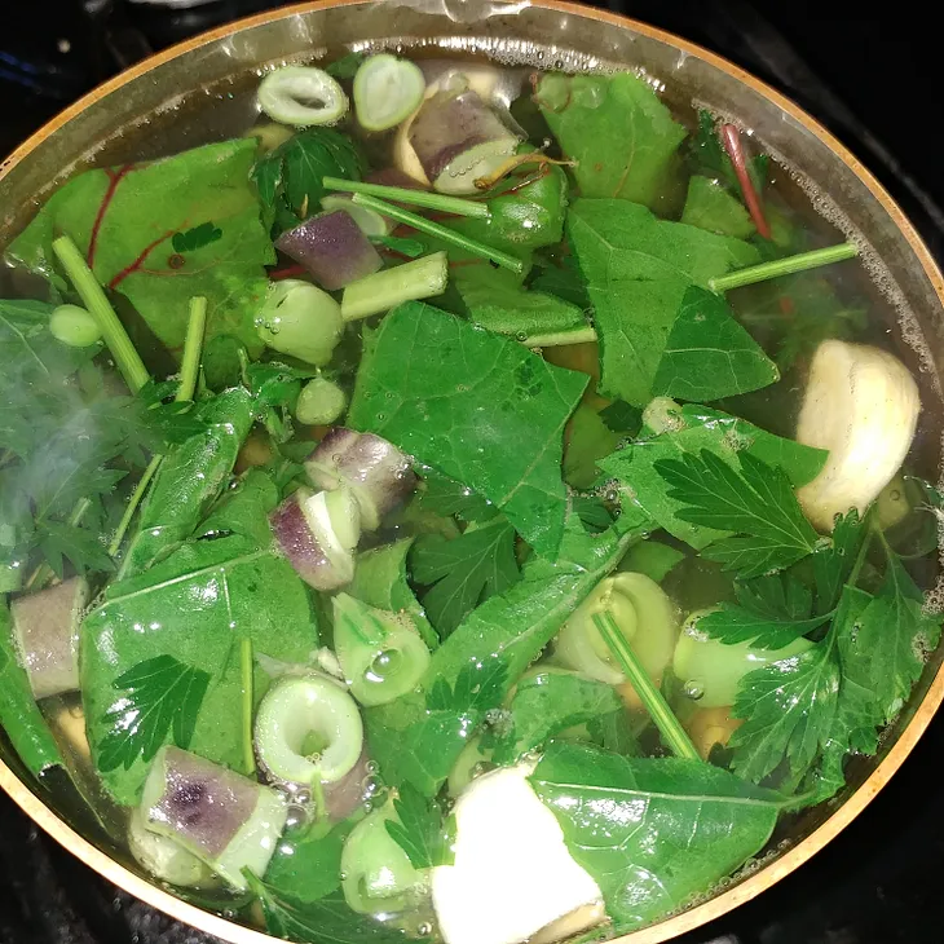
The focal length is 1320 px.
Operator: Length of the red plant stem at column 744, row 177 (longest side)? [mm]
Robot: 24 mm
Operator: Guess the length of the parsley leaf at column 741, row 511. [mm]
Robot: 30 mm
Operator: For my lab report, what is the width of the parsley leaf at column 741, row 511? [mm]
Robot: 20 mm
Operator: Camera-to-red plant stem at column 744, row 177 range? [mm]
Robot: 260 mm
